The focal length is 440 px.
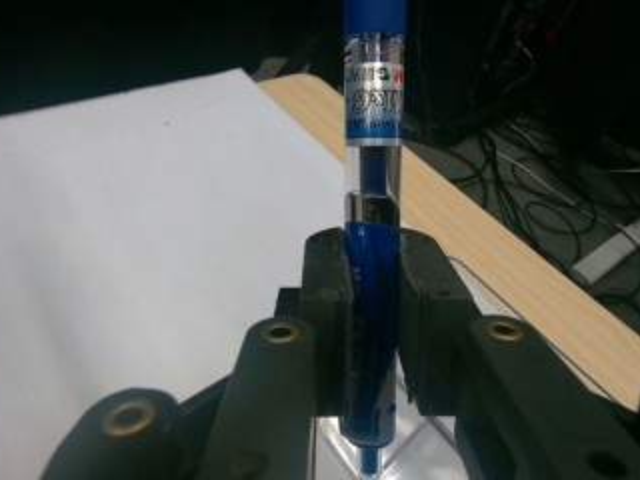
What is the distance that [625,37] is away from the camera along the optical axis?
1.337 metres

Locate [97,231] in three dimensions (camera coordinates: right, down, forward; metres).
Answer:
(-0.147, -0.006, 0.289)

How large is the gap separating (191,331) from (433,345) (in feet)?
0.656

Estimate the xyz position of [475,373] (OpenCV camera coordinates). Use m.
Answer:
(0.024, 0.020, 0.066)

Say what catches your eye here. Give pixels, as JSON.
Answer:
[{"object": "blue-and-clear pen", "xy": [371, 181]}]

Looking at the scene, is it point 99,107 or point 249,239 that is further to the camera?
point 99,107

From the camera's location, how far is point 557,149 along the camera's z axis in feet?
5.440

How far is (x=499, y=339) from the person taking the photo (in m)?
0.067

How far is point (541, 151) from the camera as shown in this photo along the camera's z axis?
1.633 metres

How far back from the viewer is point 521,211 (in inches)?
54.47

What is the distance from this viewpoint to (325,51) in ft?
4.468

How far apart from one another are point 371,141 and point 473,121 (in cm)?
160.1

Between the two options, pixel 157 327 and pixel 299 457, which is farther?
pixel 157 327

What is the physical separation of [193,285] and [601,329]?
29.5cm

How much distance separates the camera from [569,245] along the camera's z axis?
4.293 ft

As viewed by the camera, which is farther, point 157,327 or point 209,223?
point 209,223

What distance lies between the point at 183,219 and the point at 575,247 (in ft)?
4.348

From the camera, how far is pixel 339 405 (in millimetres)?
80
